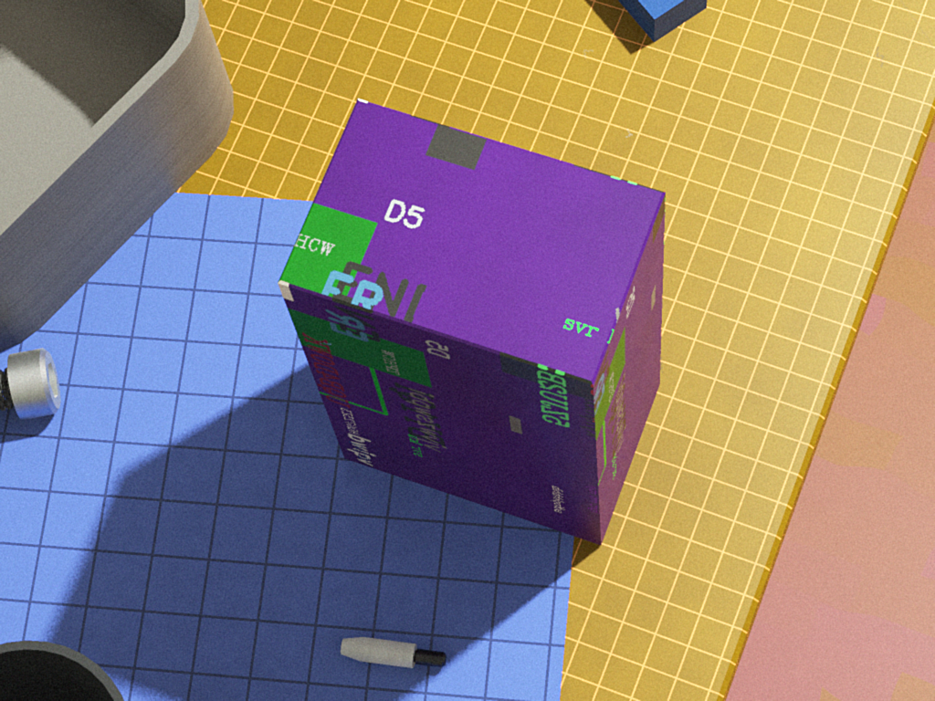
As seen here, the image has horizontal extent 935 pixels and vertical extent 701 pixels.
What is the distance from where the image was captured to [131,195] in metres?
0.825

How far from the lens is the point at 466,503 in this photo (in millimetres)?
798

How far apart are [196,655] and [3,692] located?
3.04 inches

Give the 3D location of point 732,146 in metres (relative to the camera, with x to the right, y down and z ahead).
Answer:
(0.101, -0.078, 0.843)

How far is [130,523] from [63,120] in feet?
0.552

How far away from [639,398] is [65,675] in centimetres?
21.5

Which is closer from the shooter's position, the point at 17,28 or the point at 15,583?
the point at 15,583

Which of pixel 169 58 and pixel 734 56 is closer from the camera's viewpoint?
pixel 169 58

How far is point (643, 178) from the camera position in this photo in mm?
841

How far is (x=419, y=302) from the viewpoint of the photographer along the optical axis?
2.129 feet

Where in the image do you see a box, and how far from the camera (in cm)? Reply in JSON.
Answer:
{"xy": [481, 317], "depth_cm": 64.6}

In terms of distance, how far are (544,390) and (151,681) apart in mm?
213

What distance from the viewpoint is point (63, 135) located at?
86.1cm

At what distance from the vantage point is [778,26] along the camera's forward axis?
86.1 centimetres

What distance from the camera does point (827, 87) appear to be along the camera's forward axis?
85.0 cm

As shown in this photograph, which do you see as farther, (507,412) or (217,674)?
(217,674)

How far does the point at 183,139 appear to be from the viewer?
32.69 inches

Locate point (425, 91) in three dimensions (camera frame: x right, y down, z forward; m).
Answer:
(-0.017, -0.101, 0.861)
